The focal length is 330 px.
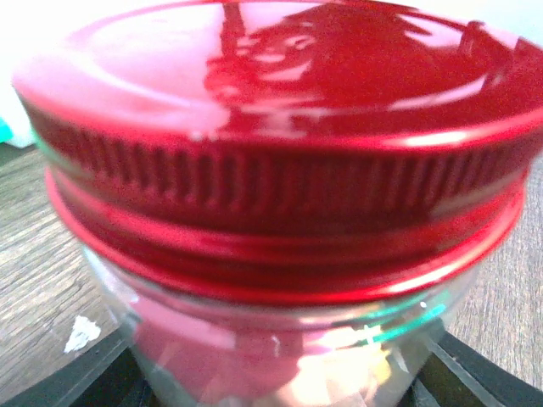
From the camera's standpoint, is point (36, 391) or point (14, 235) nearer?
point (36, 391)

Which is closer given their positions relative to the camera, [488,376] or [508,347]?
[488,376]

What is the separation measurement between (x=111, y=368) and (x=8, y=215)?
17.1cm

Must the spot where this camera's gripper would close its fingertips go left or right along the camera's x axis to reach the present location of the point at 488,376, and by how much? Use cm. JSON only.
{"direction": "right", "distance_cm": 3.6}

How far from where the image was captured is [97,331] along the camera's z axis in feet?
0.449

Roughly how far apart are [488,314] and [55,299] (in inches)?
7.83

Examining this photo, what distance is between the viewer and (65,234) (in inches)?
6.95

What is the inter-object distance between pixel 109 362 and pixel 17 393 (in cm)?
8.8

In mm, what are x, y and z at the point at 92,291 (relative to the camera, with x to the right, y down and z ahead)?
(-84, 39, 151)

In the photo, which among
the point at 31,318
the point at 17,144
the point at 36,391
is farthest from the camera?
the point at 17,144

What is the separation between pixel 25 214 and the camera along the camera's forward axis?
0.186 meters

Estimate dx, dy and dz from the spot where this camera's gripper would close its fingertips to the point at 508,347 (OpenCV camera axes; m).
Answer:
(0.101, 0.027, 0.048)

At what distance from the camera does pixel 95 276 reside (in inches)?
6.19

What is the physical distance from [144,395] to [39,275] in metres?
0.111

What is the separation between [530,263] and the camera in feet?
0.597

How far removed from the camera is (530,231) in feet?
0.662

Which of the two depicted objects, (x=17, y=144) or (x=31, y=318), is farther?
(x=17, y=144)

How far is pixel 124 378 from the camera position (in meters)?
0.069

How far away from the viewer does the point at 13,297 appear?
0.480ft

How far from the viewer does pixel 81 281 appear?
155mm

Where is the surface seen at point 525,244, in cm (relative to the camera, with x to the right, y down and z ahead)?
(14.8, 2.3, 19.3)

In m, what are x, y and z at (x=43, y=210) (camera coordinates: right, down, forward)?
(-0.133, 0.002, 0.189)

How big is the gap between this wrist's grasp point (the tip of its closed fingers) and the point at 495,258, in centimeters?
15.1

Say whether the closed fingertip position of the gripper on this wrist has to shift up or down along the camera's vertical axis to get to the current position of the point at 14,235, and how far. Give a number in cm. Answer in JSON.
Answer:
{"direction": "up", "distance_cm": 1.9}

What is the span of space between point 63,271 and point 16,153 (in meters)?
0.129

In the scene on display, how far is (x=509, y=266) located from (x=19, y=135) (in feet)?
1.040

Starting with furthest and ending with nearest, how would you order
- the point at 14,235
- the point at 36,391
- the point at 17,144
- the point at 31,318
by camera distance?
the point at 17,144 > the point at 14,235 > the point at 31,318 > the point at 36,391
